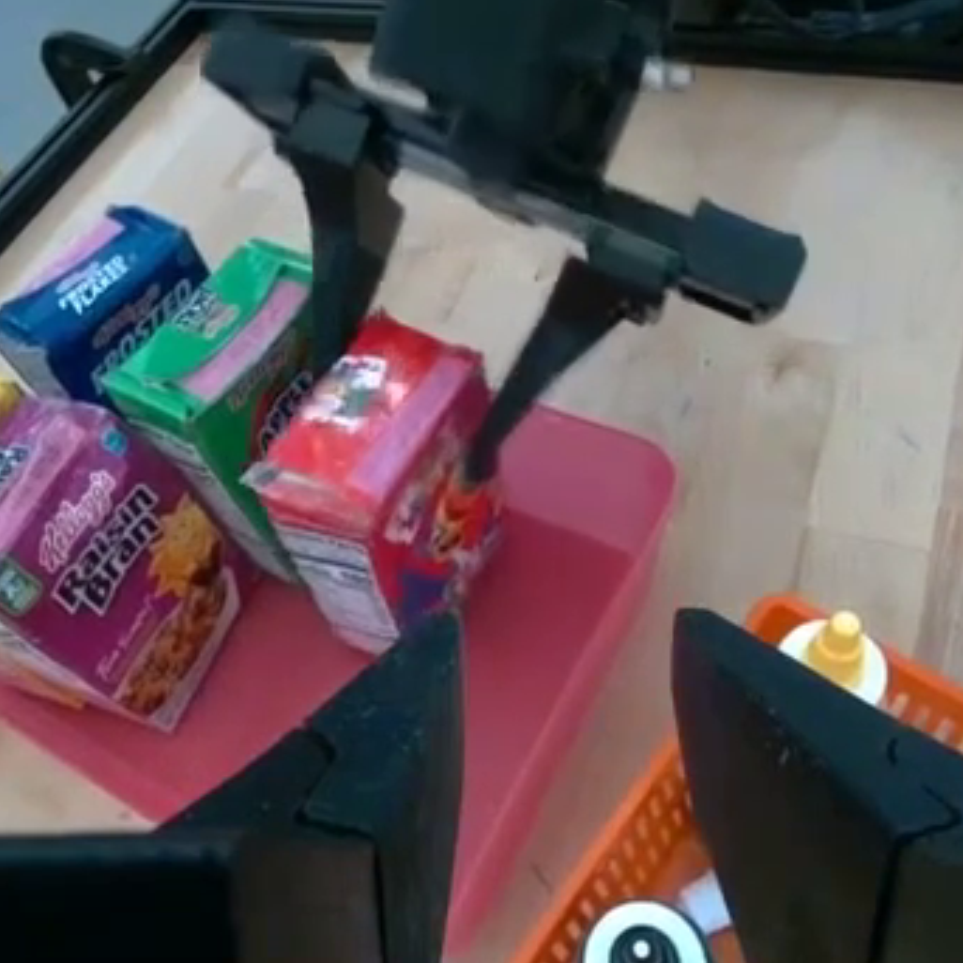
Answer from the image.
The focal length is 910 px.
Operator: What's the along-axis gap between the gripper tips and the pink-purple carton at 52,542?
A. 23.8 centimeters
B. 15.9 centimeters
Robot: B. 15.9 centimeters
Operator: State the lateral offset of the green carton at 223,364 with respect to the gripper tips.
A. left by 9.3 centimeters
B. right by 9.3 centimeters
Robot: A. left by 9.3 centimeters
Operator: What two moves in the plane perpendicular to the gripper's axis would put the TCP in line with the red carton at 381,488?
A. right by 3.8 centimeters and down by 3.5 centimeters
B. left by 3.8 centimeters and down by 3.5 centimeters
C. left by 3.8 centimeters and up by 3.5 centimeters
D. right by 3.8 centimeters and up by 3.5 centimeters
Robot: B. left by 3.8 centimeters and down by 3.5 centimeters
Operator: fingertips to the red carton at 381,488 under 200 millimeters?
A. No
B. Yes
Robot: B. Yes
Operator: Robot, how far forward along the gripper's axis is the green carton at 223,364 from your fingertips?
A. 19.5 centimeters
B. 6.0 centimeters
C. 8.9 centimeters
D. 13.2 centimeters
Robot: A. 19.5 centimeters
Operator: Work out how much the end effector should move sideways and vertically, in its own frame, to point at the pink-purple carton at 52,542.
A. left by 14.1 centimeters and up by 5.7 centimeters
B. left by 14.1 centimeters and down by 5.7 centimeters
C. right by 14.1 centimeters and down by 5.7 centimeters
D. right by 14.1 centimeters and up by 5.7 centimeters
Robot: B. left by 14.1 centimeters and down by 5.7 centimeters
